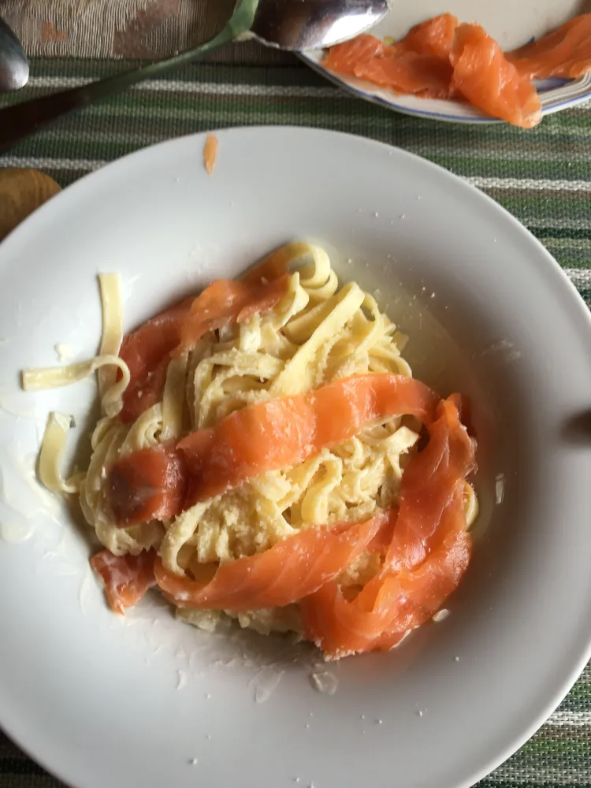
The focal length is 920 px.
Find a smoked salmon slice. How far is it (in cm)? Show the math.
Location: (257, 443)
Opposite edges: (108, 499), (422, 384)
Span in the image = √((422 - 108)² + (499 - 384)²) = 334 px
Physical span ≈ 13.0 cm
Depth = focal length · physical span / span in the image = 920 · 13.0 / 334 = 35.8 cm
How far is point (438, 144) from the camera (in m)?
0.439
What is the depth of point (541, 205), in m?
0.434
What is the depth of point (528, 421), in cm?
35.6
